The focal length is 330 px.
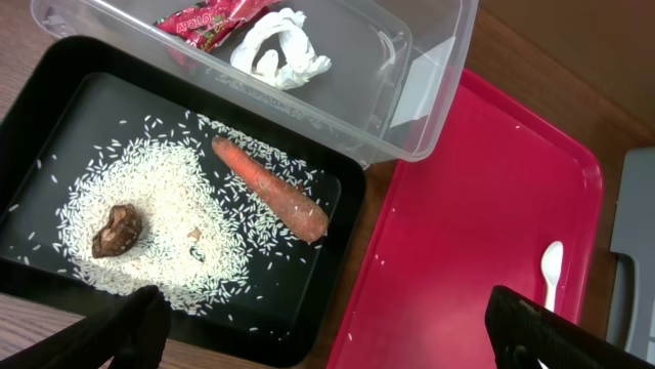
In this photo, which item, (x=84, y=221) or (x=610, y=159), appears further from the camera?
(x=610, y=159)

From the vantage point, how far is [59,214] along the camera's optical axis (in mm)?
262

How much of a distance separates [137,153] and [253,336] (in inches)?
7.47

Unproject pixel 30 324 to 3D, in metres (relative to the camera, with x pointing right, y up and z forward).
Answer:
(-0.225, -0.105, 0.249)

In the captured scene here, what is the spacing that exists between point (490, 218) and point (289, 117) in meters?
0.28

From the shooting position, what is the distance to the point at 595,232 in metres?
0.44

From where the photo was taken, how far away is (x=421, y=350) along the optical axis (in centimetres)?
35.1

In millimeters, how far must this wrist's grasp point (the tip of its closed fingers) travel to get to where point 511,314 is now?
49

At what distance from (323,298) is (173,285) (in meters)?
0.13

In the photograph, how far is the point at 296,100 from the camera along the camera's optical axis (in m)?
0.23

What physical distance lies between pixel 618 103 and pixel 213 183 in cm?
59.5

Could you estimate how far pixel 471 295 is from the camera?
0.38 metres

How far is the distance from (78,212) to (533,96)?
534 mm

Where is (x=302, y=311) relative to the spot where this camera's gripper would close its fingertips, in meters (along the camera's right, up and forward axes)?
(-0.023, -0.084, 0.216)

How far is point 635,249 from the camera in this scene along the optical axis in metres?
0.44

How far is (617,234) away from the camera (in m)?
0.47

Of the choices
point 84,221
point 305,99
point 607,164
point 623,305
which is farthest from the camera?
point 607,164

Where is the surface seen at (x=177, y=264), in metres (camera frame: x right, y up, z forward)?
(-0.129, -0.068, 0.284)

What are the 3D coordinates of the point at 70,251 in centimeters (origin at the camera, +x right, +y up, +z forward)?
(-20.5, -5.2, 26.1)

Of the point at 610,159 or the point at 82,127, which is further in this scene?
the point at 610,159

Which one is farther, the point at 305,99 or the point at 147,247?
the point at 305,99

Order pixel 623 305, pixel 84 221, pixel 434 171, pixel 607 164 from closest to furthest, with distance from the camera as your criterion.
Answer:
pixel 84 221, pixel 434 171, pixel 623 305, pixel 607 164

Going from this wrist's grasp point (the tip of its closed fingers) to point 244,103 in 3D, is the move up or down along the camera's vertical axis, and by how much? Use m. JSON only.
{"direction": "up", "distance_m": 0.102}

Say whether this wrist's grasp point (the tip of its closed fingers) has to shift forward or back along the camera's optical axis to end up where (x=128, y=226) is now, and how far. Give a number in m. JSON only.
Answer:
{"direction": "forward", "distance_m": 0.160}

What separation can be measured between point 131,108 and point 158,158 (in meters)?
0.05

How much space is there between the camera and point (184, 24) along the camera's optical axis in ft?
0.97

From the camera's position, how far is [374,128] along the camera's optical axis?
357 mm
